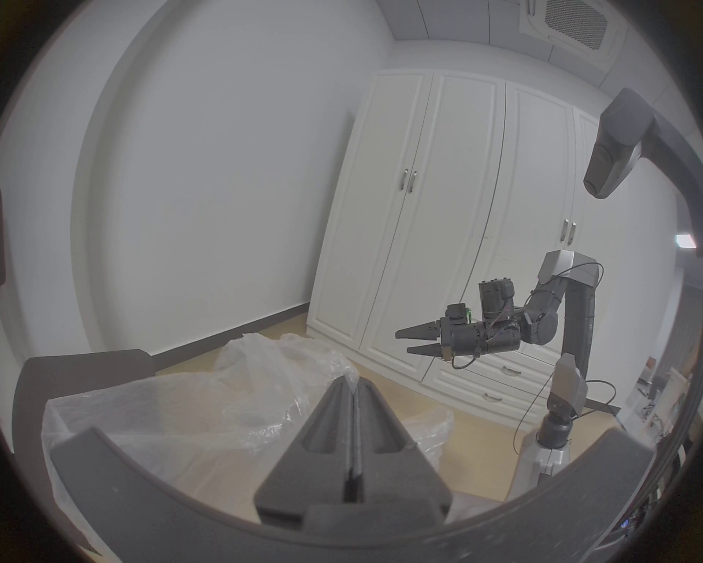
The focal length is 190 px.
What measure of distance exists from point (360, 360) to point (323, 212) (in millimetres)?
1027

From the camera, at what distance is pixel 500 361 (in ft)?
2.38

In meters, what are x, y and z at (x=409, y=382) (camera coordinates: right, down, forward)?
(0.331, 0.571, 0.973)

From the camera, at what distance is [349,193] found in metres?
0.98

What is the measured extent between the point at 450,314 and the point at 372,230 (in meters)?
0.72

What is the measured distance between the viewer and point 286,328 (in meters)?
1.26

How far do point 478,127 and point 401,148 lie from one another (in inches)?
15.74

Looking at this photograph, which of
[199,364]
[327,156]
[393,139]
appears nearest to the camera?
[199,364]

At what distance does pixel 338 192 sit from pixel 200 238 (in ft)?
2.40

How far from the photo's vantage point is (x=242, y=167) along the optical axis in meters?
0.68

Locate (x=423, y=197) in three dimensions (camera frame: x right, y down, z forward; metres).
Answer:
(0.344, -0.399, 0.816)

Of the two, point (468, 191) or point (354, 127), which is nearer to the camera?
point (468, 191)

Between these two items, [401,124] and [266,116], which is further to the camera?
[401,124]

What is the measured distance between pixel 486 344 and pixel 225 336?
112.9cm

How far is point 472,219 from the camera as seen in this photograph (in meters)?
0.73

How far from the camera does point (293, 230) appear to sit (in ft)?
3.68

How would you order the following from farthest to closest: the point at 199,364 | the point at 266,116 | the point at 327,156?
the point at 327,156 → the point at 199,364 → the point at 266,116

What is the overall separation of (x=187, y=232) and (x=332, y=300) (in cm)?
81.0

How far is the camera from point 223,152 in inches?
22.65

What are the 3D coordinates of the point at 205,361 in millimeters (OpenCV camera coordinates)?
(-720, 396, 754)

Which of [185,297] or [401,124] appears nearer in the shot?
[185,297]

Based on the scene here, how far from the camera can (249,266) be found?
92.8cm

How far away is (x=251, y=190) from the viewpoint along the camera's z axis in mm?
772
